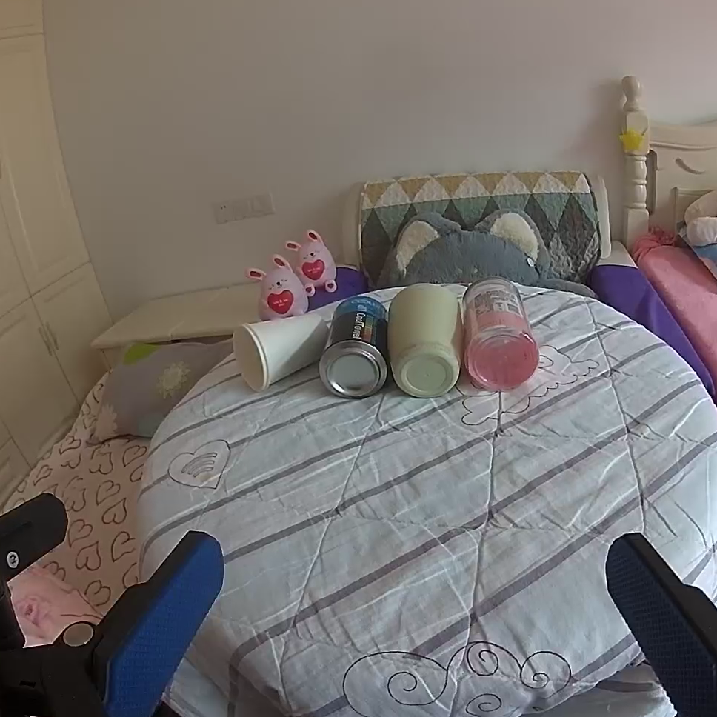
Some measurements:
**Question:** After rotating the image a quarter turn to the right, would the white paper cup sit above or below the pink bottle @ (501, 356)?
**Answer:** Above.

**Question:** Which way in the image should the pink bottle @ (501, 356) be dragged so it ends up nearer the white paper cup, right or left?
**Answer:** Left.

